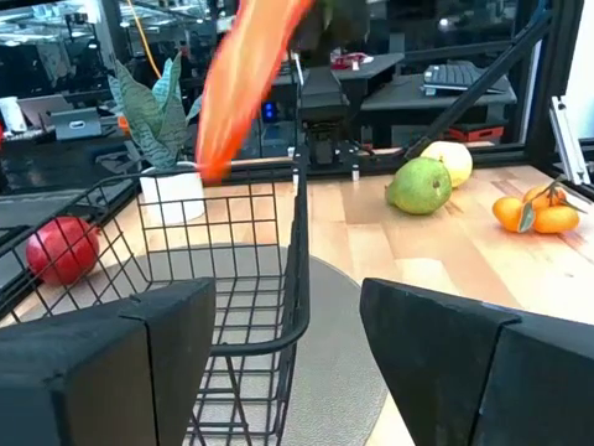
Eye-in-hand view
- If the yellow fruit at [557, 218] were turned to face the pear at [420, 187], would it be facing to the left or right in the photo?
A) left
B) right
- A
- To pass between the green leaf at [527, 216] and the pear at [420, 187] without going around either, which side of the green leaf at [527, 216] should the fingers skim past, left or right?
A) right
B) left
- B
